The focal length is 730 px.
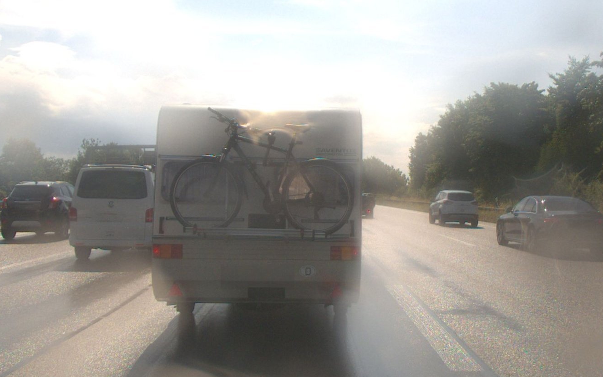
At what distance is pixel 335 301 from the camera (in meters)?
7.42

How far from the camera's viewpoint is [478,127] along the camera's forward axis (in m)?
51.7

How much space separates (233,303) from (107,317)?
6.93 feet

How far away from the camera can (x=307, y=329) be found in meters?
7.68

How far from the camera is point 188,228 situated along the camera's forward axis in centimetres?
694

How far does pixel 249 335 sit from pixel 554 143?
40.0 meters

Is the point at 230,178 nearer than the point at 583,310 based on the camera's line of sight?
Yes

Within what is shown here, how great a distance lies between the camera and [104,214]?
49.8 ft

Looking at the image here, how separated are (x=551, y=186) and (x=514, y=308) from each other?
35301mm

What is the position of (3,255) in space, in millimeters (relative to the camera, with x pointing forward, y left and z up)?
(16932, 6728, -1445)

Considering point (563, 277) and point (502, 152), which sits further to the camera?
point (502, 152)

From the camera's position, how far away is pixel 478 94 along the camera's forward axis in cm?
5795

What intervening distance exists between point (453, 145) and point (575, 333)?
60512 millimetres

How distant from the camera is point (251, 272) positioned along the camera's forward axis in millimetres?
7372

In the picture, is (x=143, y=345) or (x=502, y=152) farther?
(x=502, y=152)

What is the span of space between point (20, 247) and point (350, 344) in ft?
46.7

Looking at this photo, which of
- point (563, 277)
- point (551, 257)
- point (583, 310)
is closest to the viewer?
point (583, 310)

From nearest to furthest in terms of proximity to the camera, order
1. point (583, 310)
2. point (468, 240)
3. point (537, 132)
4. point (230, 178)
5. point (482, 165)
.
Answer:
point (230, 178) → point (583, 310) → point (468, 240) → point (537, 132) → point (482, 165)

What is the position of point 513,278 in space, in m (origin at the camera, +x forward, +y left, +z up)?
(13.24, -3.87, -1.56)

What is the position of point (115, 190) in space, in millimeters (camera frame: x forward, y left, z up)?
(15247, 3811, -39)

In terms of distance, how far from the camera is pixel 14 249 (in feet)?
60.5

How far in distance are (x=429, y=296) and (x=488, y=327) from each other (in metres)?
2.92

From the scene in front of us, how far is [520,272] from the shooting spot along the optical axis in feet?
46.8
